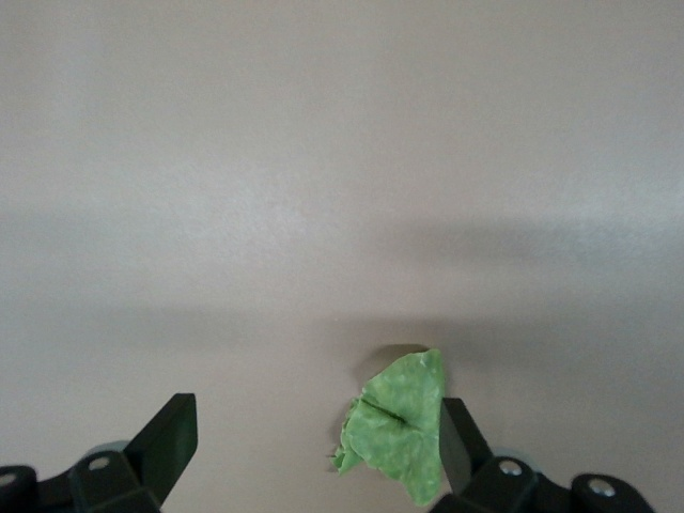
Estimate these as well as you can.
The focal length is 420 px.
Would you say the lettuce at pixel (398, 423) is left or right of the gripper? right
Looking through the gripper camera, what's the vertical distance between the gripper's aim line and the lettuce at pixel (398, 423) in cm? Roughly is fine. 7 centimeters down
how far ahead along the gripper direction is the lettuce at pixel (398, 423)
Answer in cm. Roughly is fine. 14 centimeters
